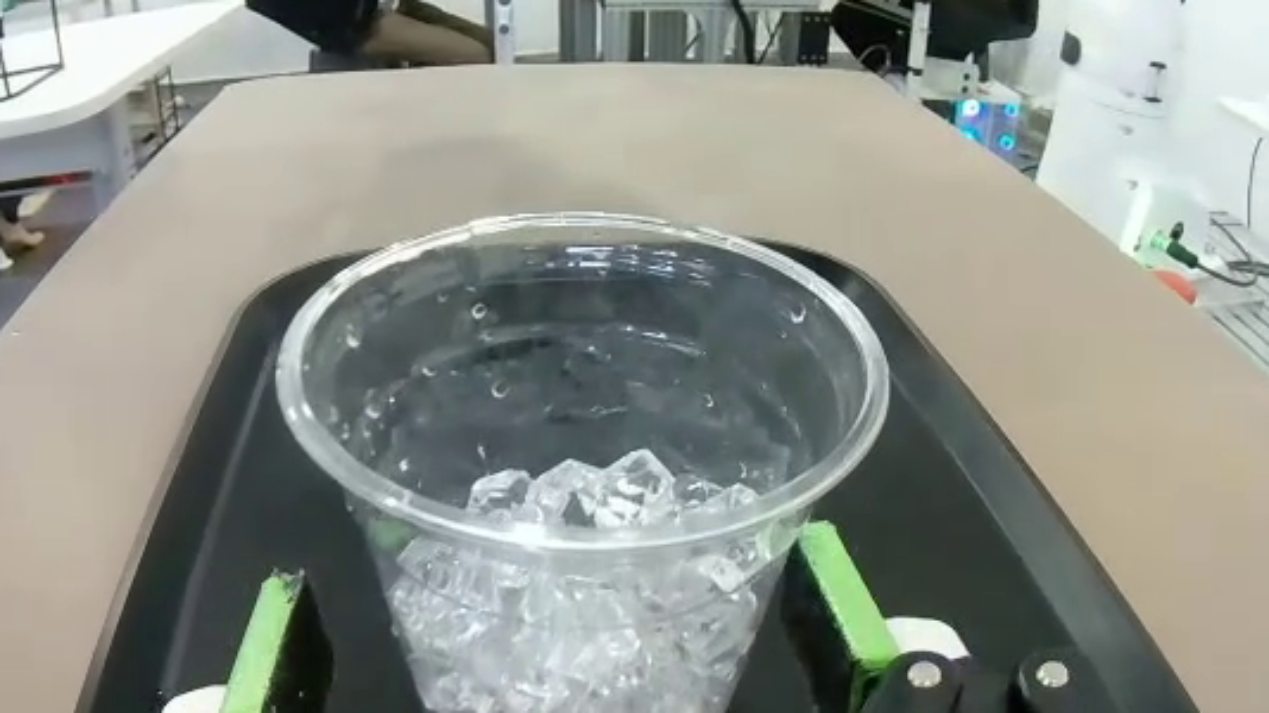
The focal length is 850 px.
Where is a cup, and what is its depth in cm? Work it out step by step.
Position in the image: (583, 421)
Endpoints: (507, 219), (730, 700)
Size in pixels = sqrt((730 - 507)^2 + (700 - 219)^2) = 530 px
Real size: about 10.1 cm
Depth = focal length * real size / size in pixels = 850 * 10.1 / 530 = 16.2 cm
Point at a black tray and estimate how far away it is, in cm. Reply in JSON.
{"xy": [958, 538], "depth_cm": 23.8}
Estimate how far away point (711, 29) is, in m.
2.17
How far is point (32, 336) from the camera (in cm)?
33.7
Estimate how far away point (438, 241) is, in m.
0.15
